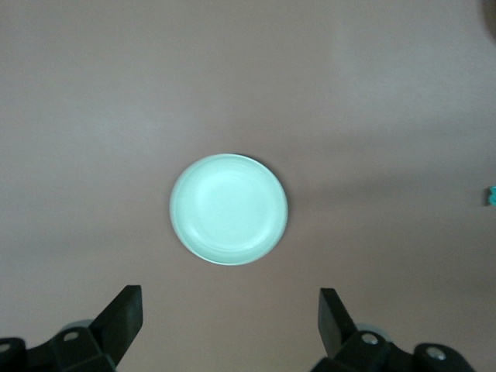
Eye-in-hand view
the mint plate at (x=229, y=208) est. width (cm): 20.8
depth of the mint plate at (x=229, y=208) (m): 0.549
